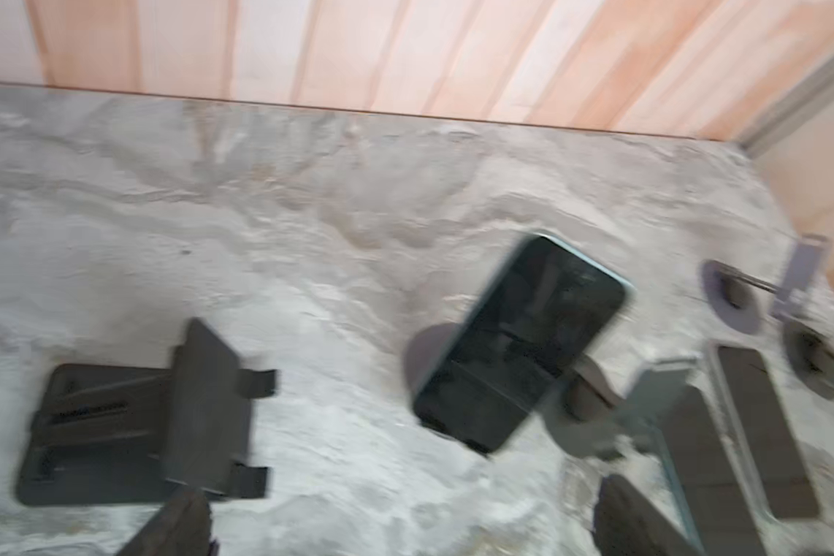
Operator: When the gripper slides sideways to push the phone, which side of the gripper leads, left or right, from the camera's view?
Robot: right
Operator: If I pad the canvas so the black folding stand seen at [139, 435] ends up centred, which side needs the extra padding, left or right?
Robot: left
